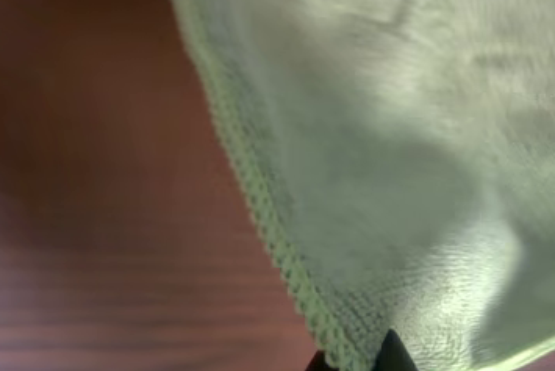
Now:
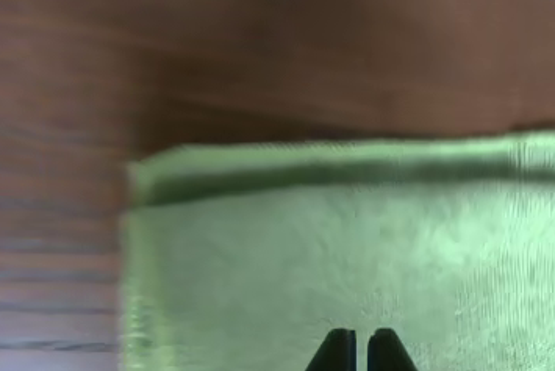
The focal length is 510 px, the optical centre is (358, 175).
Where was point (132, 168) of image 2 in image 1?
out of view
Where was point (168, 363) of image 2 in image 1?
out of view
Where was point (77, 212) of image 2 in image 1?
out of view
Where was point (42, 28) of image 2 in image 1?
out of view
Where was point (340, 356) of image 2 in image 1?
on the gripper
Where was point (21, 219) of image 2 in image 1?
out of view
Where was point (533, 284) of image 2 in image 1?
out of view
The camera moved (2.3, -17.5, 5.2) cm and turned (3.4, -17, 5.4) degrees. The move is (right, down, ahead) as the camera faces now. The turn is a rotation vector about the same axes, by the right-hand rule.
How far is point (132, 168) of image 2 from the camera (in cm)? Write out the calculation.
Same point in image 1: out of view, so can't triangulate
Depth ~ 16.5 cm
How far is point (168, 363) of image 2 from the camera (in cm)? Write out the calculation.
Same point in image 1: out of view, so can't triangulate
Depth ~ 15.8 cm
